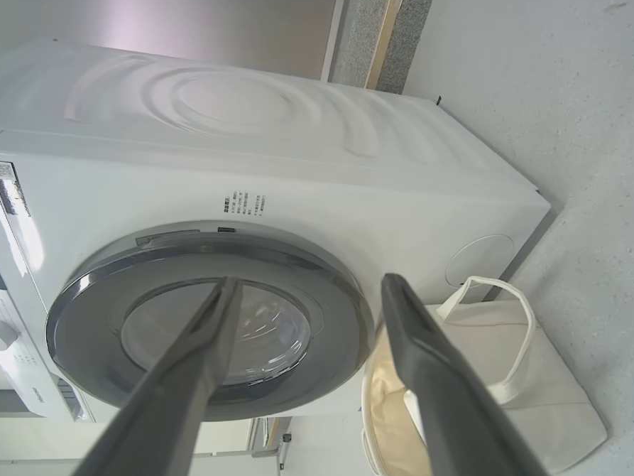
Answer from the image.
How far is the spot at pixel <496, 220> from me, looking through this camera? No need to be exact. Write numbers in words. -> Fifty centimetres.
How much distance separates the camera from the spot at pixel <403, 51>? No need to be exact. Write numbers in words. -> Ninety-four centimetres.
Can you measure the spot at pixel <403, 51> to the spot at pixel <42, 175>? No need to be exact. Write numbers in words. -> Ninety centimetres.
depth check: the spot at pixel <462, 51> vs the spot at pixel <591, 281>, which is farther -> The spot at pixel <462, 51>.
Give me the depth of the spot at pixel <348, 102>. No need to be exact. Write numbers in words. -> Sixty-eight centimetres.
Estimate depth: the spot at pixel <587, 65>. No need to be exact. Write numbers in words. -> Fifty centimetres.
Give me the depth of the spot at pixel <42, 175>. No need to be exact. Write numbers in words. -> Thirty-five centimetres.
